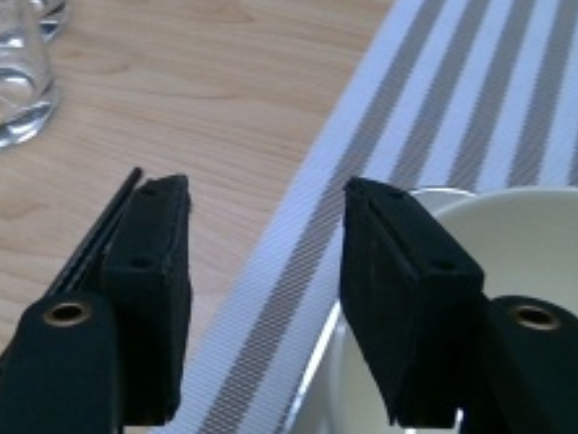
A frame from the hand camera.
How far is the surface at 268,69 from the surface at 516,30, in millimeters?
Roughly 134 mm
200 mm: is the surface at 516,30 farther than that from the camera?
Yes
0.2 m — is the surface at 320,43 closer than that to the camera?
No
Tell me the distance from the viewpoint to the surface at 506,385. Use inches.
Roughly 2.6 in
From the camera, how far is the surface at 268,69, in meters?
Roughly 0.296 m
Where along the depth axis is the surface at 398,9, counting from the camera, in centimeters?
Roughly 32.6 cm
